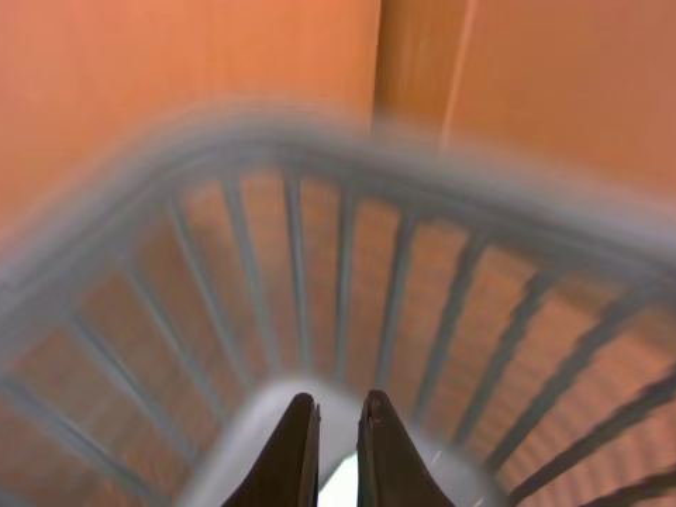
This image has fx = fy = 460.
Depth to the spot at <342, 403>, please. 0.379 m
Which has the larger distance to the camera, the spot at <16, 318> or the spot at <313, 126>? The spot at <313, 126>
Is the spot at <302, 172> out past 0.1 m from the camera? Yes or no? Yes
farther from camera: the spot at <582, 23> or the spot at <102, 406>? The spot at <582, 23>
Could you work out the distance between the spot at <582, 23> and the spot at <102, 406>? 0.432 m
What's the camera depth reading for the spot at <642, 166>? 0.399 m
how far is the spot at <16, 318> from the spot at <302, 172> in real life 0.145 m
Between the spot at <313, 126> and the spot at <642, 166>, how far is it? 0.324 m
